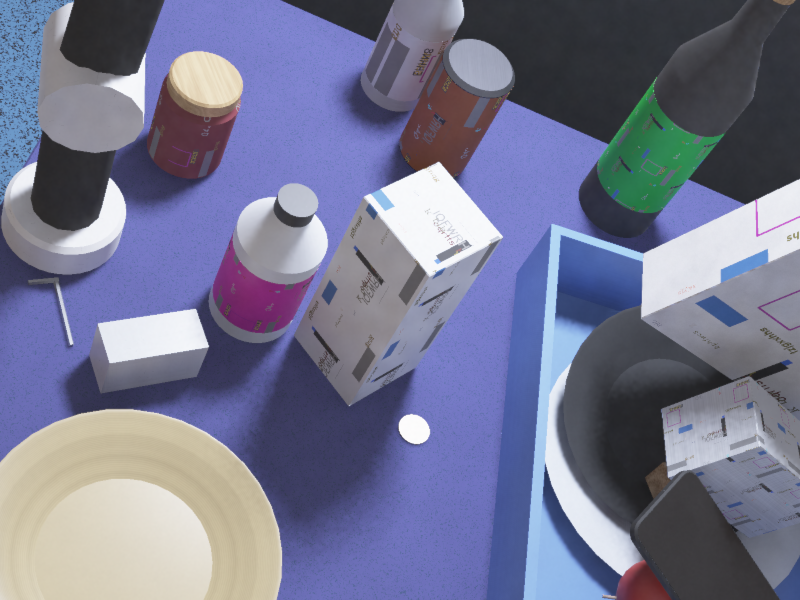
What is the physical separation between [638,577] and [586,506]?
0.301ft

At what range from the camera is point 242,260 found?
96.2cm

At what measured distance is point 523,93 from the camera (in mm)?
1468

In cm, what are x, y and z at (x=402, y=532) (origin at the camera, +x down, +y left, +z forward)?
(17.4, -0.2, 98.4)

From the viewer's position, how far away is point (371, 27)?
4.748 ft

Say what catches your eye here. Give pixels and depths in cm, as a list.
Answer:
- box [739, 453]: 94.6 cm
- can [457, 106]: 111.0 cm

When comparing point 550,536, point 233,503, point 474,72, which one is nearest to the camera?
point 233,503

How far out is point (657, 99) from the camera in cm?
111.6

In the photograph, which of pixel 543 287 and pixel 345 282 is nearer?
pixel 345 282

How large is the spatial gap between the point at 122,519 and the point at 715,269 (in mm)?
463

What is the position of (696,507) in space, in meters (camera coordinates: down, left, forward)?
(0.151, -0.216, 0.953)

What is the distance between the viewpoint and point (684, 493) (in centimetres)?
95.0

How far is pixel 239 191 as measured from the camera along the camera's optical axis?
1110mm

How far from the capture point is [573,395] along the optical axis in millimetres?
1062

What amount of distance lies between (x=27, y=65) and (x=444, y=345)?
4.288 feet

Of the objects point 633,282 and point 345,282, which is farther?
point 633,282

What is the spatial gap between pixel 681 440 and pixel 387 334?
0.238 meters

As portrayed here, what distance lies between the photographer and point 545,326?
3.413ft
